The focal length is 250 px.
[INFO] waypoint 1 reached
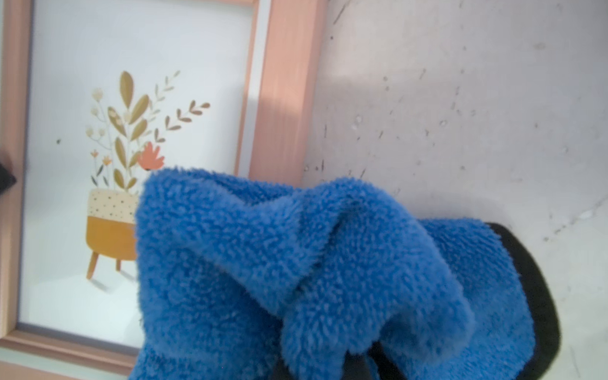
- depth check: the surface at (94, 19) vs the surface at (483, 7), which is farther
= surface at (94, 19)
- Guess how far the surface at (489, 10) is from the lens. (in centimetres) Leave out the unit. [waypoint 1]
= 9.1
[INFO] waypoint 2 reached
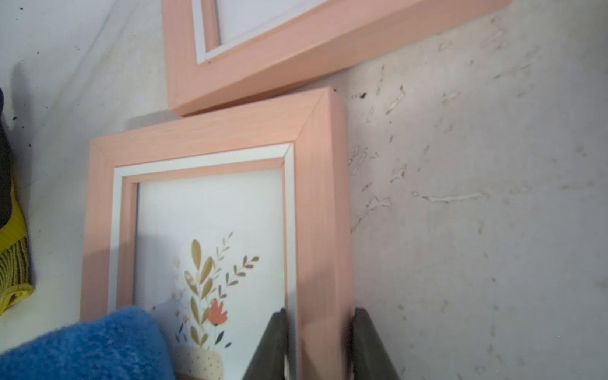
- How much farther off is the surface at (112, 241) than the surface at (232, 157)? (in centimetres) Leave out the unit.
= 3.4
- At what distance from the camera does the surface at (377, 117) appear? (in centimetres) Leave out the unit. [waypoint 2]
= 9.8
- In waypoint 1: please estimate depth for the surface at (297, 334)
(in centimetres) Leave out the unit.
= 6.9
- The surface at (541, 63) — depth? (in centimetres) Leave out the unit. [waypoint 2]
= 7.6
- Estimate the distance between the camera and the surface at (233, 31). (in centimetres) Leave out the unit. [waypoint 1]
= 10.6
